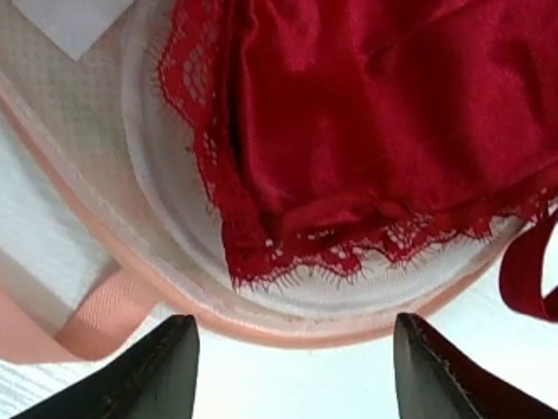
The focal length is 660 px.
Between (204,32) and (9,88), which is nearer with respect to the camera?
(204,32)

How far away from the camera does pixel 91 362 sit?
226 millimetres

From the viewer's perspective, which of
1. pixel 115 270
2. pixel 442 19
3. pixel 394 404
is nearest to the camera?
pixel 442 19

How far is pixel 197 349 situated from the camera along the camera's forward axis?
0.153m

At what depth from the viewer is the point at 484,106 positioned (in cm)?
20.3

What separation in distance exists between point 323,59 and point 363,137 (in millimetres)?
26

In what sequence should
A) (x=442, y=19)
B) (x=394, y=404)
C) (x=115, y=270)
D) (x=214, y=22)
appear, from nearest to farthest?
(x=214, y=22) → (x=442, y=19) → (x=115, y=270) → (x=394, y=404)

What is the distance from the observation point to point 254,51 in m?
0.178

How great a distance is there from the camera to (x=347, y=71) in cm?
19.4

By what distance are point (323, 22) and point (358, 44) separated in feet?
0.042

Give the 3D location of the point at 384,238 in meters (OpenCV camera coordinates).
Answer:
(0.034, 0.009, 0.210)

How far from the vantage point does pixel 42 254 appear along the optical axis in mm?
216

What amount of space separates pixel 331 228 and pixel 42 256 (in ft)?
0.313

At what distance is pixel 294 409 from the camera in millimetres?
254

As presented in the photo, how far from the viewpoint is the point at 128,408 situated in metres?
0.092

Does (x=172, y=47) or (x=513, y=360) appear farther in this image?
(x=513, y=360)

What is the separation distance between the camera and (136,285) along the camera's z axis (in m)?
0.225

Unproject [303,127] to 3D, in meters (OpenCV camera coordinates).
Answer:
(0.007, -0.023, 0.190)

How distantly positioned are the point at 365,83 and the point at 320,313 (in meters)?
0.091

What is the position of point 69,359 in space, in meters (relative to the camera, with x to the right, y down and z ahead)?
(-0.072, 0.051, 0.223)

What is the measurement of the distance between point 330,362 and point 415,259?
0.191 feet

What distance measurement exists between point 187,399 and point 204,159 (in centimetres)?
6.8

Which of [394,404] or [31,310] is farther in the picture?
[394,404]
